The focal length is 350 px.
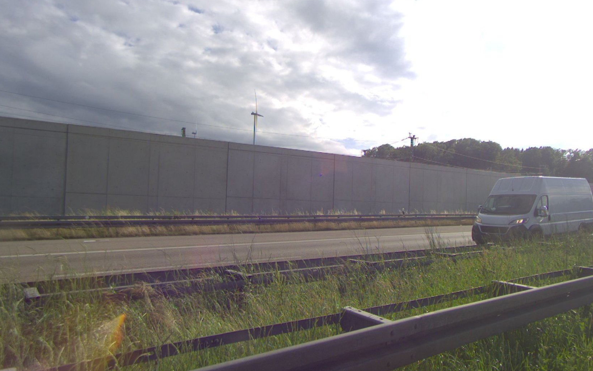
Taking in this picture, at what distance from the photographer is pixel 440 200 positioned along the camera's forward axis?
39.9 metres

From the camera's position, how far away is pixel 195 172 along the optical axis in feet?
80.5

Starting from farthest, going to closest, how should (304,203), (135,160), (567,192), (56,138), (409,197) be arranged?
(409,197), (304,203), (135,160), (56,138), (567,192)

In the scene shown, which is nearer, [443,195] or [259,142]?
[259,142]

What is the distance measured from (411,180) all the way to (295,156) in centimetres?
1449

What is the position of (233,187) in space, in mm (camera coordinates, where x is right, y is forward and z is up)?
(-4649, 26049, -112)

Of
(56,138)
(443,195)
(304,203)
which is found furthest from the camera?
(443,195)

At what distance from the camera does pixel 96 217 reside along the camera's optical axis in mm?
17221

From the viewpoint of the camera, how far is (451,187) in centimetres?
4103

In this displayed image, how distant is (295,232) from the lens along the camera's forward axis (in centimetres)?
1810

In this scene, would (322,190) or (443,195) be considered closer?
(322,190)

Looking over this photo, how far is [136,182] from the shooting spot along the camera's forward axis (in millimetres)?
22409

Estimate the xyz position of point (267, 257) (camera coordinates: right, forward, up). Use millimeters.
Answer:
(-781, 9618, -1896)

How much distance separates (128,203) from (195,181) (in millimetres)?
4524

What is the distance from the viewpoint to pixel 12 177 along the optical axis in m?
18.9

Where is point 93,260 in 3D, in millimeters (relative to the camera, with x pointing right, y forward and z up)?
(-5170, 8808, -1823)

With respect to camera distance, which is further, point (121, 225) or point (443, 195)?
point (443, 195)

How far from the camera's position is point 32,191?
1935 centimetres

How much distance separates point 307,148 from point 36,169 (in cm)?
1877

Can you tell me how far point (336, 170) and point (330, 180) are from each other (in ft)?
3.84

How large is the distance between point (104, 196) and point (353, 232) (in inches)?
595

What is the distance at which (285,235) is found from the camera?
16.4 m

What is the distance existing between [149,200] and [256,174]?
7993mm
